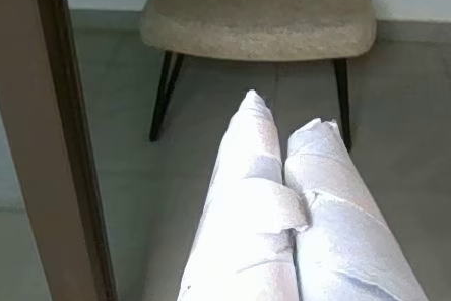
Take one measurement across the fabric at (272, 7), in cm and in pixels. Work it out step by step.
True span ≈ 62.1 cm
Edge pixels: (147, 4), (373, 10)
Span in the image = √((373 - 147)² + (10 - 4)²) = 226 px
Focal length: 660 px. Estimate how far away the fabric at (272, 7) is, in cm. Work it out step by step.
Depth = focal length × true span / span in the image = 660 × 62.1 / 226 = 181.4 cm
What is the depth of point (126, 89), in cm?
213.7
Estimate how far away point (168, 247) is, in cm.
167.6
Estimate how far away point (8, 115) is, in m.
0.888
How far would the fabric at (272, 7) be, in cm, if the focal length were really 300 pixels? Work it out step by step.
Depth = focal length × true span / span in the image = 300 × 62.1 / 226 = 82.4 cm
